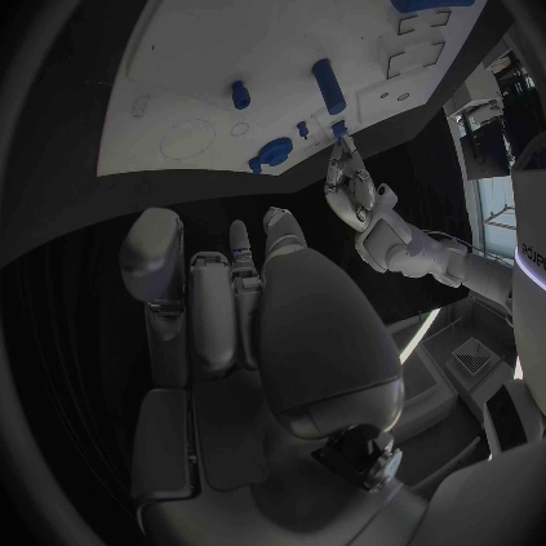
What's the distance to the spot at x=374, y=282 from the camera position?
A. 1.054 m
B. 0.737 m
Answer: A
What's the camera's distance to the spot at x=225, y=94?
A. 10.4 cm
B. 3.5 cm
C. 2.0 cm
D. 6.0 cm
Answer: A
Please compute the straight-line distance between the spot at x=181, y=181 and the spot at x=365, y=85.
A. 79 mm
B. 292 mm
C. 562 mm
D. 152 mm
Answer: B
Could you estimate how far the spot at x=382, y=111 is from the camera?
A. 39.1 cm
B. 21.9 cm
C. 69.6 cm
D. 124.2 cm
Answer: B
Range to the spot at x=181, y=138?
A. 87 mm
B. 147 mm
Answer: B
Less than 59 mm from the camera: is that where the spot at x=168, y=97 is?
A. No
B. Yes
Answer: A
